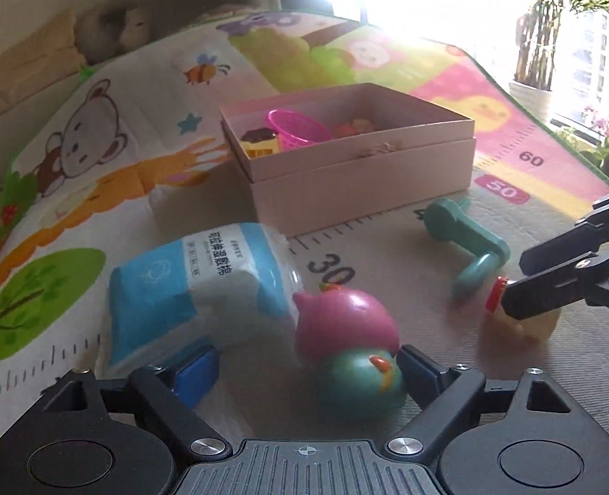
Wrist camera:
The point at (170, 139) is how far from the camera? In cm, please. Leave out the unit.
52.4

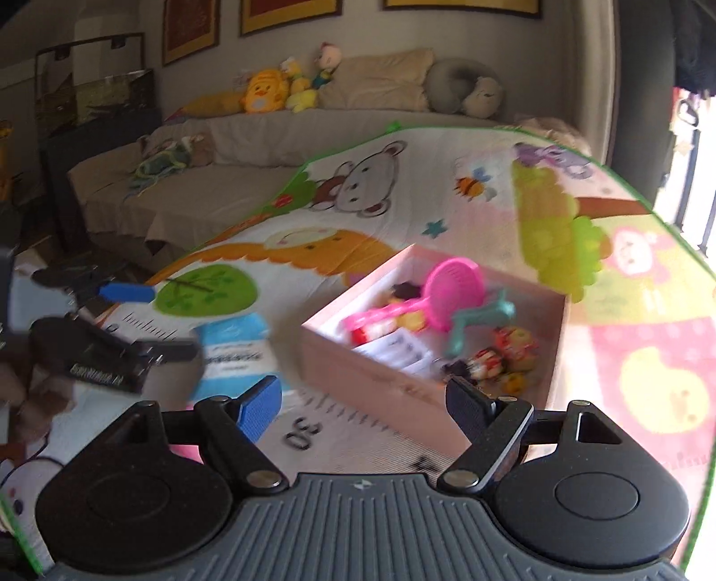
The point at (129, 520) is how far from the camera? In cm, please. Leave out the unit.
3.6

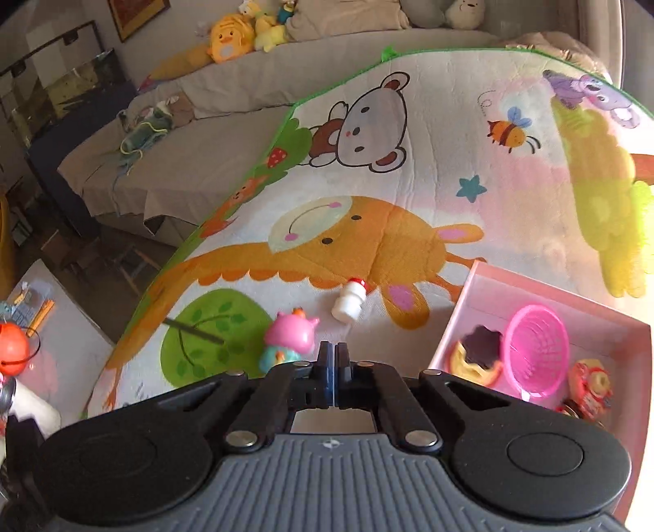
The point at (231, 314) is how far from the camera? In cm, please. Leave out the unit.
34.4

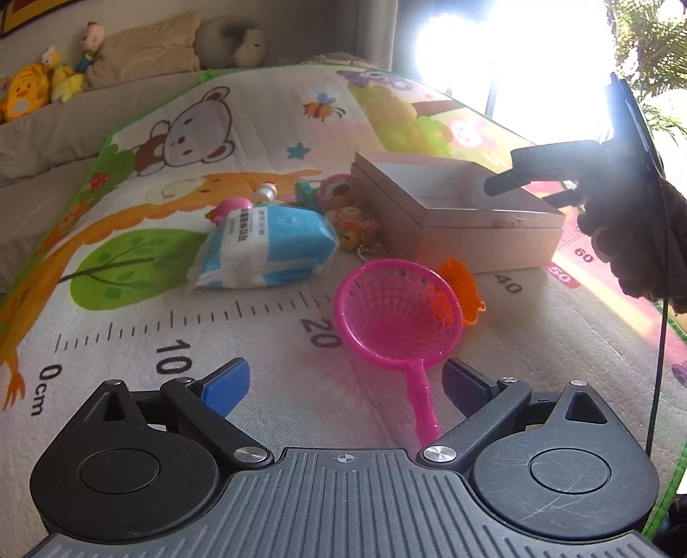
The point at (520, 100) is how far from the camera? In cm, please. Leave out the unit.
205.0

